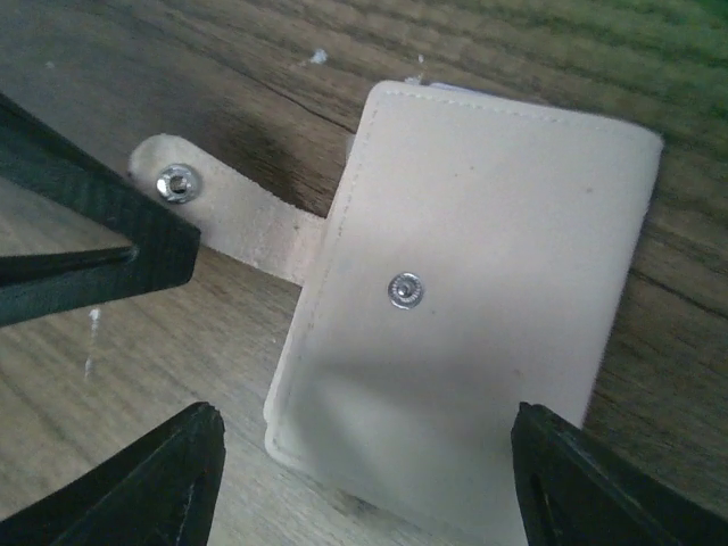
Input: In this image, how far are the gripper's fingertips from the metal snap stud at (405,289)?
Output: The gap is 1.4 inches.
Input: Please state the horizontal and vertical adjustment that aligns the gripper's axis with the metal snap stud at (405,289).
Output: You'd move 0.3 inches to the right and 0.9 inches up.
